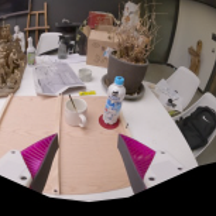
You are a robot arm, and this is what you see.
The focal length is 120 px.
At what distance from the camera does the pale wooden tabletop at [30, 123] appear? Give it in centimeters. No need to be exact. 43 cm.
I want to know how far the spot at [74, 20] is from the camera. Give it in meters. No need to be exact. 1.93 m.
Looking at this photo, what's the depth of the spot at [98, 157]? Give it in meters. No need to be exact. 0.40 m.
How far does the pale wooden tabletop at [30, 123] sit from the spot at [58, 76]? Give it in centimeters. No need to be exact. 38 cm.
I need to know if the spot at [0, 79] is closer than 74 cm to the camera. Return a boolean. True
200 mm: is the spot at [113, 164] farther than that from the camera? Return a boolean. True
